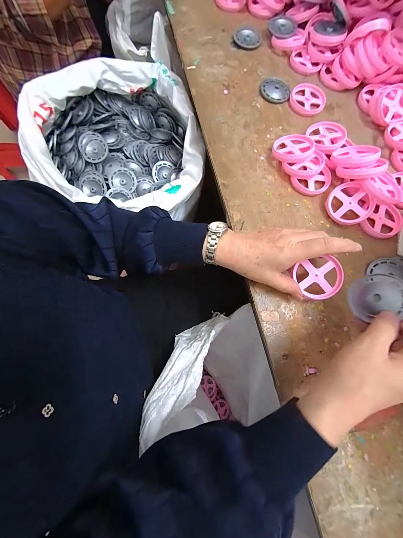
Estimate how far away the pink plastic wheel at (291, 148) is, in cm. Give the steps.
Opposite edges: (271, 149), (315, 148)
Actual span ≈ 7.3 cm
Span in the image = √((315 - 271)² + (149 - 148)²) = 44 px
Focal length ≈ 210 px
Distance = focal length × actual span / span in the image = 210 × 7.3 / 44 = 34.8 cm
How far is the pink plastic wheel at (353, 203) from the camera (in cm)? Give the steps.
Opposite edges: (331, 219), (364, 189)
Actual span ≈ 7.1 cm
Span in the image = √((364 - 331)² + (219 - 189)²) = 45 px
Distance = focal length × actual span / span in the image = 210 × 7.1 / 45 = 33.1 cm
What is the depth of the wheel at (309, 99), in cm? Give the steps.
Opposite edges: (289, 99), (326, 99)
Actual span ≈ 7.0 cm
Span in the image = 326 - 289 = 37 px
Distance = focal length × actual span / span in the image = 210 × 7.0 / 37 = 39.7 cm
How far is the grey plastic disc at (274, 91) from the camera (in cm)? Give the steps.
Opposite edges: (259, 91), (290, 91)
Actual span ≈ 5.8 cm
Span in the image = 290 - 259 = 31 px
Distance = focal length × actual span / span in the image = 210 × 5.8 / 31 = 39.3 cm
